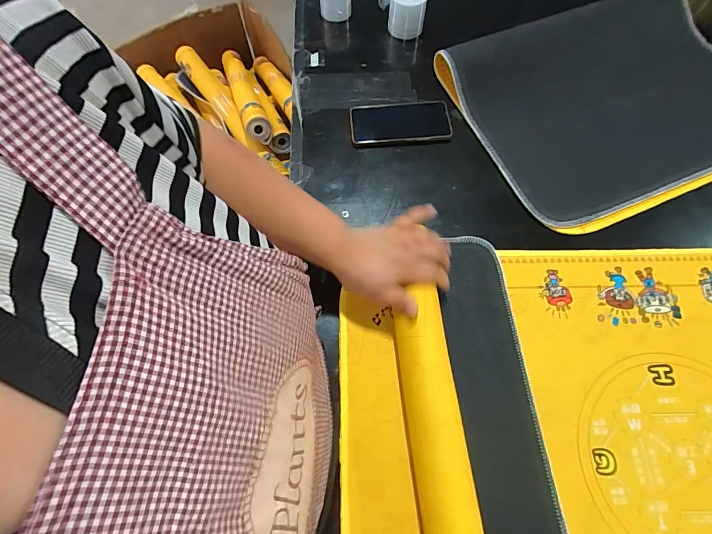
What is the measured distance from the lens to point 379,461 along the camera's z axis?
0.415 meters

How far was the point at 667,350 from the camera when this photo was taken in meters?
0.469

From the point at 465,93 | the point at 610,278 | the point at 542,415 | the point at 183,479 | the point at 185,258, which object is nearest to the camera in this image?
the point at 183,479

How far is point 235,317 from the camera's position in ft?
0.708

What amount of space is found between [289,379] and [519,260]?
1.294ft

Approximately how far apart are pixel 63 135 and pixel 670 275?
66.8 cm

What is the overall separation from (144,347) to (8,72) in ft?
0.415

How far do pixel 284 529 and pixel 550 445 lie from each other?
0.347 m

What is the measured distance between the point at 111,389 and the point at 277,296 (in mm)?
112

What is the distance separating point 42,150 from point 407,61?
0.696 meters

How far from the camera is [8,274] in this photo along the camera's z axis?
0.451ft

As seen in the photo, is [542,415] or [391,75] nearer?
[542,415]

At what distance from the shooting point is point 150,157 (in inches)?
8.13

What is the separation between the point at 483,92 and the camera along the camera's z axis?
62.7 cm

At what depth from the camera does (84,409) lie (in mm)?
147

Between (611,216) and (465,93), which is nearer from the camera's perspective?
(611,216)

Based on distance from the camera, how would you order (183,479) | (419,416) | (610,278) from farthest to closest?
(610,278), (419,416), (183,479)

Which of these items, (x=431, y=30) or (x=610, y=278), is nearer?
(x=610, y=278)

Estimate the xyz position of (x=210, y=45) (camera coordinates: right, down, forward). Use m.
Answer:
(-0.460, -0.703, 1.153)

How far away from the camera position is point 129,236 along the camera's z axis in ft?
0.570

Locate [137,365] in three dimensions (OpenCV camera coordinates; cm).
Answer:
(-9.9, 4.5, 16.5)

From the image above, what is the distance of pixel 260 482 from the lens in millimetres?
210

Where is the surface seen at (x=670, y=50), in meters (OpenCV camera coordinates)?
(0.576, -0.396, 0.667)
